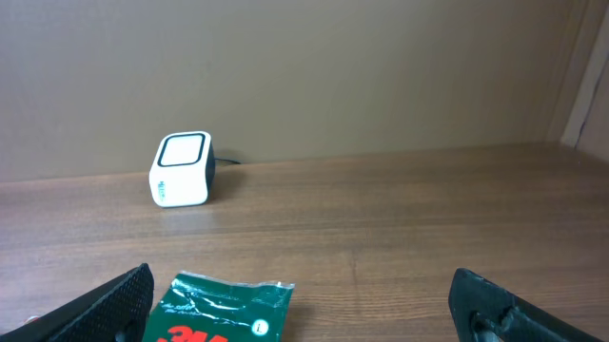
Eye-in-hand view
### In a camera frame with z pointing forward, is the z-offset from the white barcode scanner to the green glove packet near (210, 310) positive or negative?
negative

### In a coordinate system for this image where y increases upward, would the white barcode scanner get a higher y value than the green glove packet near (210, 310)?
yes

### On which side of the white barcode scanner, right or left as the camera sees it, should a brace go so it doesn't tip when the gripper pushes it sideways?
left

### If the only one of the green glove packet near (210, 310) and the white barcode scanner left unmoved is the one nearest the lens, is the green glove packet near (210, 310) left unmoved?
yes

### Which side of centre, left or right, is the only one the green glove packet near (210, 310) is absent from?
right

